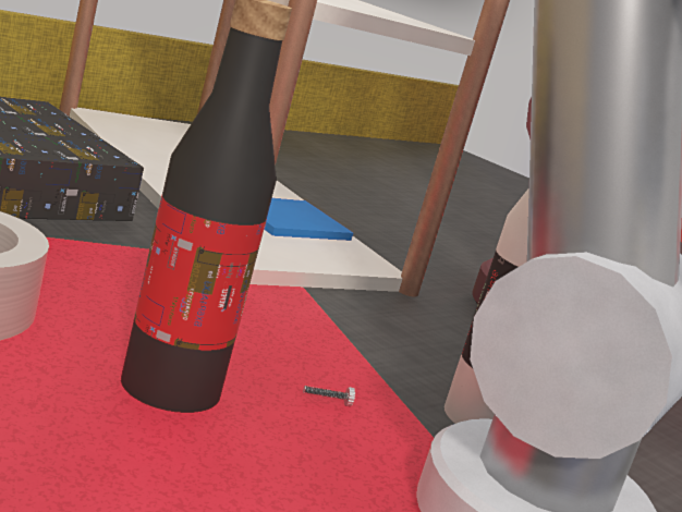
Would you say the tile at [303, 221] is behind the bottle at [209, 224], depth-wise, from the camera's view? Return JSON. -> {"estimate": true}
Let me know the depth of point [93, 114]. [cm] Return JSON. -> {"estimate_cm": 112.8}
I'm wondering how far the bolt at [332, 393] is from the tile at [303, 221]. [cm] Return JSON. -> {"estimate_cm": 32.8}
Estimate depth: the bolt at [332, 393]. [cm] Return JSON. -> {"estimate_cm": 60.1}
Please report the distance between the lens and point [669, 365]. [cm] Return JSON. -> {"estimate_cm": 41.8}
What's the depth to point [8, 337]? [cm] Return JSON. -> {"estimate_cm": 56.9}
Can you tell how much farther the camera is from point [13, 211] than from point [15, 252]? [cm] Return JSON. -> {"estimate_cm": 19.2}
